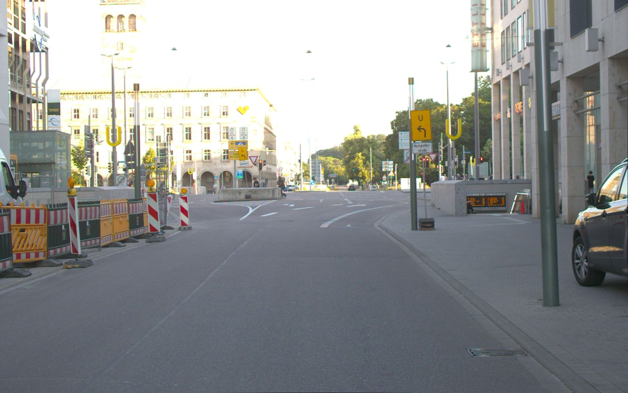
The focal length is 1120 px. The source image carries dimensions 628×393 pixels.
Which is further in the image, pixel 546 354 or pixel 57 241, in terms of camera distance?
pixel 57 241

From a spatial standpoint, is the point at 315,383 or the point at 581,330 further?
the point at 581,330

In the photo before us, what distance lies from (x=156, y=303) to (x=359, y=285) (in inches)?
148

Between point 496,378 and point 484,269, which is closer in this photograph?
point 496,378

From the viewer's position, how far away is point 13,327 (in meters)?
12.4

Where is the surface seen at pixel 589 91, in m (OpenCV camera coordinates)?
(8.03, -2.90, 32.36)

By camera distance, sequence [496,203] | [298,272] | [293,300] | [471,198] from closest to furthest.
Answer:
1. [293,300]
2. [298,272]
3. [471,198]
4. [496,203]

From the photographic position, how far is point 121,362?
9.60 metres

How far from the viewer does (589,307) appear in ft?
43.4

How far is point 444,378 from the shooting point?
29.6ft

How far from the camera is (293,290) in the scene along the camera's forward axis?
52.3ft

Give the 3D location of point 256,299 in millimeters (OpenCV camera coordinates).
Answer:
(-734, 1400, 14748)

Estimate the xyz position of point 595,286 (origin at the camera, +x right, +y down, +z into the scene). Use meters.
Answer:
(3.70, 1.21, 14.62)

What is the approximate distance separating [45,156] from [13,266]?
41.6 metres

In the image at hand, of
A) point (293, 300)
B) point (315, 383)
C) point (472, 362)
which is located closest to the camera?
point (315, 383)

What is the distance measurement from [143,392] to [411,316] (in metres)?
5.35

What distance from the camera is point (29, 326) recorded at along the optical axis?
12.4m

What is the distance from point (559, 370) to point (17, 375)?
4.43 metres

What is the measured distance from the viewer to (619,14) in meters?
27.4

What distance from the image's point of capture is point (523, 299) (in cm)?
1449

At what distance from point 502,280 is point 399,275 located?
2.15m

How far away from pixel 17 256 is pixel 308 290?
5.06m

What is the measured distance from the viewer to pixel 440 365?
9.67 m
